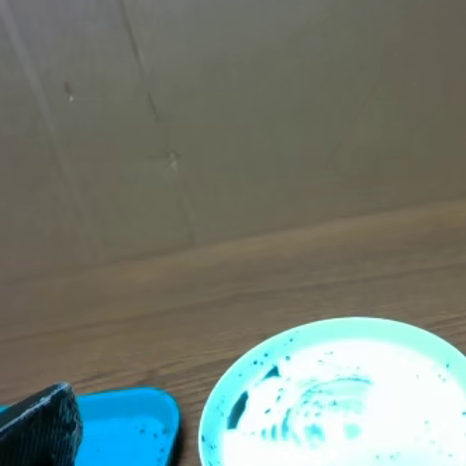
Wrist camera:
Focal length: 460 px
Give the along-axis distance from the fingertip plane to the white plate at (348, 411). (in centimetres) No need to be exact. roughly 16 cm
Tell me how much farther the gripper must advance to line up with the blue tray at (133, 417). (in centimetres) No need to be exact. roughly 20 cm
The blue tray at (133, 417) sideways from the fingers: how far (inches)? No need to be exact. left: 5 in
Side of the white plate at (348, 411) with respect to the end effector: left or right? right
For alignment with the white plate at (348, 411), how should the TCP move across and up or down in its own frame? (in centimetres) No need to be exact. right: 4 cm, down: 17 cm
